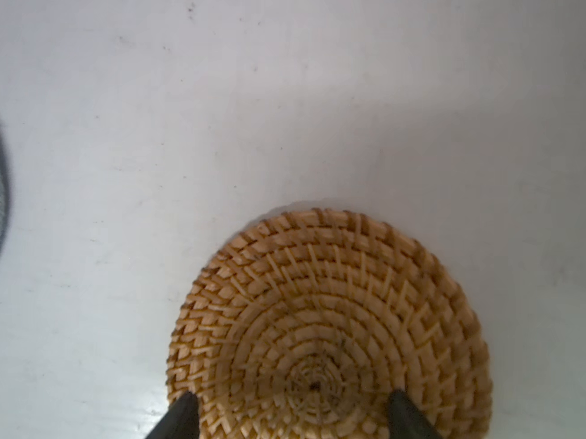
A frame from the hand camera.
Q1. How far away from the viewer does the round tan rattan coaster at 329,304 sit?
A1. around 0.097 m

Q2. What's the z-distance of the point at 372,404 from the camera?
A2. around 0.096 m

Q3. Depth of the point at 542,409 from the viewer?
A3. around 0.094 m

